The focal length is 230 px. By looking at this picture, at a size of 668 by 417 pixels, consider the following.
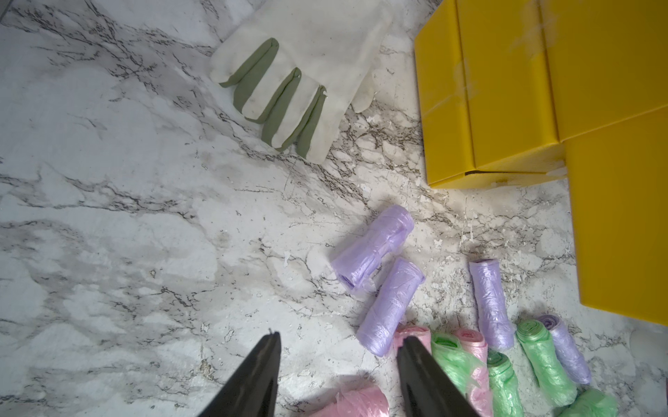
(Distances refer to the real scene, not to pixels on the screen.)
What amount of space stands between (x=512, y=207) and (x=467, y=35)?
248 millimetres

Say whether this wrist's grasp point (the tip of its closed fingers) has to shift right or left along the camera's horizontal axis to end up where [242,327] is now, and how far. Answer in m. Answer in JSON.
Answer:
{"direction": "left", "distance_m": 0.092}

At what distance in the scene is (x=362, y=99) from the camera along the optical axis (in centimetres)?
29.3

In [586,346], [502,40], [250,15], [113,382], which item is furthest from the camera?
[586,346]

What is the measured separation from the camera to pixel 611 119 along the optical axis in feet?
0.510

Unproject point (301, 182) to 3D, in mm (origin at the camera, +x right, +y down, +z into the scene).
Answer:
(-40, -31, 261)

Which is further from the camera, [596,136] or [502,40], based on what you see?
[502,40]

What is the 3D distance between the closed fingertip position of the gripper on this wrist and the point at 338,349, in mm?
183

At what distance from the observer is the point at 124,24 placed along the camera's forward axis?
21.9 centimetres

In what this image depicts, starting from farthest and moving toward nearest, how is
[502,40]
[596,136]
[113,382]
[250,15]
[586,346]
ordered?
[586,346], [250,15], [502,40], [113,382], [596,136]

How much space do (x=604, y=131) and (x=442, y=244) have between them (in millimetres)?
187

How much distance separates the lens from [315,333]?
0.816ft

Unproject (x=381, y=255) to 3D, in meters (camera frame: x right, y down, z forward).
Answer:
(0.048, 0.043, 0.252)

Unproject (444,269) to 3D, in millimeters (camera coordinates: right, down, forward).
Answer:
(143, 71, 314)

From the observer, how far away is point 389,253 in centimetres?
28.8

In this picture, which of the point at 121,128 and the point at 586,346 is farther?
the point at 586,346

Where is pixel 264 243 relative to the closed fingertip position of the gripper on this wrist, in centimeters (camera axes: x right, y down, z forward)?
(-7.5, -2.1, 14.6)

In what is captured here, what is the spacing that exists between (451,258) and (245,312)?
0.264m

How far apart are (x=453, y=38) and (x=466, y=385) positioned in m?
0.373

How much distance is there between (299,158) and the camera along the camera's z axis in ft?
0.861

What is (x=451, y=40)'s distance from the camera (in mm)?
271

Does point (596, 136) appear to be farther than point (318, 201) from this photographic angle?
No

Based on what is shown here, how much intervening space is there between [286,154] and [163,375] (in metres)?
0.221

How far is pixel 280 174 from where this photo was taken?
25.3cm

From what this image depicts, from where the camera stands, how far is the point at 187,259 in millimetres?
217

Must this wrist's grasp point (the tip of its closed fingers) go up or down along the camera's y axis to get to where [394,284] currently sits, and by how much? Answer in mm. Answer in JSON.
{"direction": "down", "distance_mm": 24}

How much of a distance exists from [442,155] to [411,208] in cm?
7.2
